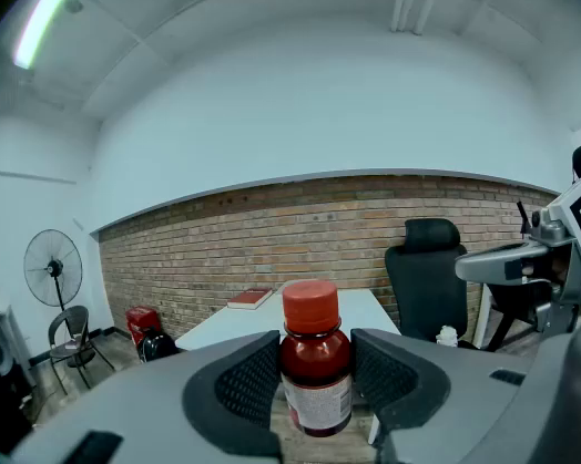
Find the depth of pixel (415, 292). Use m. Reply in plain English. Pixel (415, 292) lies at roughly 0.623 m from the camera.
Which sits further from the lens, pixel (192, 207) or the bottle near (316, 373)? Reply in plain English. Of the pair the bottle near (316, 373) and pixel (192, 207), the one farther out is pixel (192, 207).
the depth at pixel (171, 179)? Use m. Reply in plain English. In camera coordinates, pixel (171, 179) has a depth of 1.057 m.
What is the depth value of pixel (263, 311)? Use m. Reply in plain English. The scene depth at pixel (263, 311) is 0.723 m.
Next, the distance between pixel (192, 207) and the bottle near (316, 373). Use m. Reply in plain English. Measured in 3D, the distance from pixel (192, 207) to the bottle near (316, 373) is 1.356 m.
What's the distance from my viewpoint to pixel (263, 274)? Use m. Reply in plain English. In camera coordinates, pixel (263, 274) has a depth of 1.027 m.
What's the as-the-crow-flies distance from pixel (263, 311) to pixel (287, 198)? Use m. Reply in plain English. The actual distance between pixel (263, 311) and pixel (287, 198) is close to 0.647 m.
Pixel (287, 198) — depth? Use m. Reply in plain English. Pixel (287, 198) sits 1.009 m from the camera.
